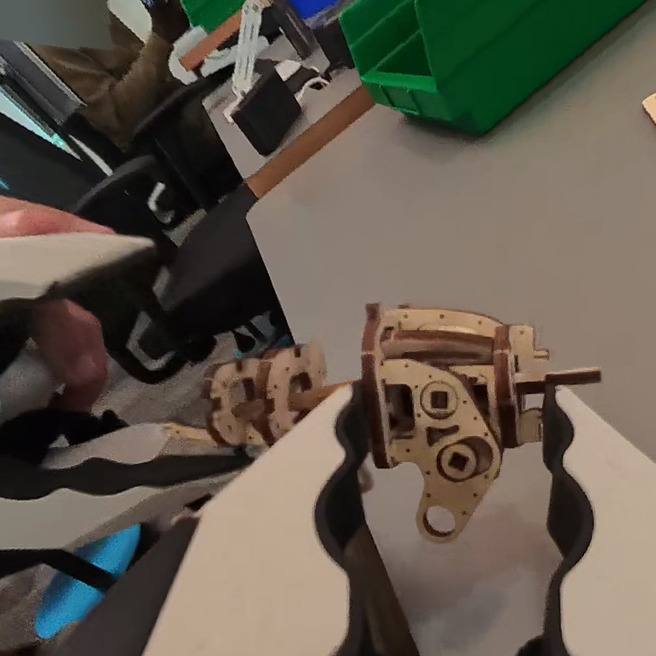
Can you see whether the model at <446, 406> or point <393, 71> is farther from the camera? Point <393, 71> is further away.
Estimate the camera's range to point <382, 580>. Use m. 0.241 meters or so.
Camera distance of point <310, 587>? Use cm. It's about 7.7 centimeters away.
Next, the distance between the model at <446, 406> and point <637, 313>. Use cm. Roughly 15.1 centimeters.
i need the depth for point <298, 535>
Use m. It's roughly 0.088 meters from the lens.
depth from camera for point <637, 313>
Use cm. 24.0 centimeters or so.
